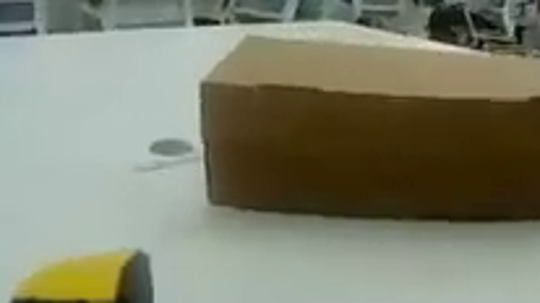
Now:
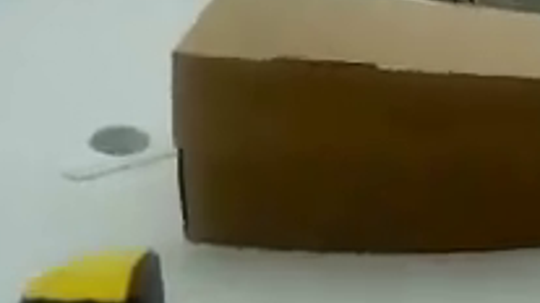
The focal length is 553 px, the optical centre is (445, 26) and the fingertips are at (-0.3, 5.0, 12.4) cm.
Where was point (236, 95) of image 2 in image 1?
[242, 110]
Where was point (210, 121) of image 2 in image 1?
[230, 133]
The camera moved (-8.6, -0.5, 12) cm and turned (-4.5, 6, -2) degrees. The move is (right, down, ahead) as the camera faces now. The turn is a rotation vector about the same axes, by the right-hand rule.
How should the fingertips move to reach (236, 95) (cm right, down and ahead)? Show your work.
Match in image 1: (242, 110)
Lens distortion: too large to triangulate
Estimated depth ~ 20.4 cm
Right of the camera ~ -8.2 cm
Down from the camera ~ 2.7 cm
Offset = (right, down, depth) - fingertips = (-8.2, 2.7, 20.4) - (-0.3, 5.0, 12.4) = (-7.9, -2.3, 8.0) cm
If I closed now, would that point be between the fingertips? no
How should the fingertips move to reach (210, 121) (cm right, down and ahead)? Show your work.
Match in image 1: (230, 133)
Lens distortion: too large to triangulate
Estimated depth ~ 20.4 cm
Right of the camera ~ -9.4 cm
Down from the camera ~ 3.8 cm
Offset = (right, down, depth) - fingertips = (-9.4, 3.8, 20.4) - (-0.3, 5.0, 12.4) = (-9.1, -1.2, 8.0) cm
If I closed now, would that point be between the fingertips? no
